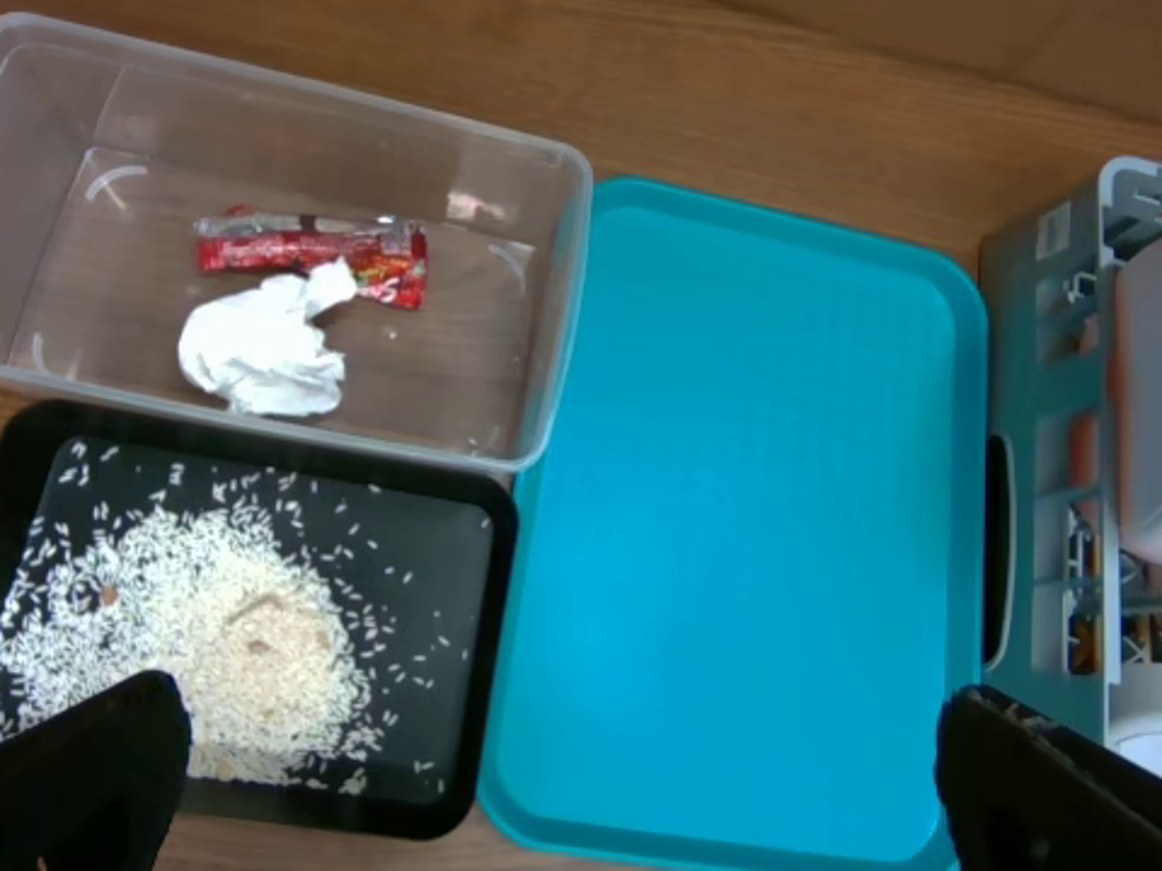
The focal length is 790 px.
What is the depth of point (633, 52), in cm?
57.6
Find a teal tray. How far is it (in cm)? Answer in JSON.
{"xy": [744, 613], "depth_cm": 48.2}
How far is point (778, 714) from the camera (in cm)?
47.1
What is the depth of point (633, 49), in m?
0.576
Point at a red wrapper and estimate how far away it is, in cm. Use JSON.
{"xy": [383, 250], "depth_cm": 46.9}
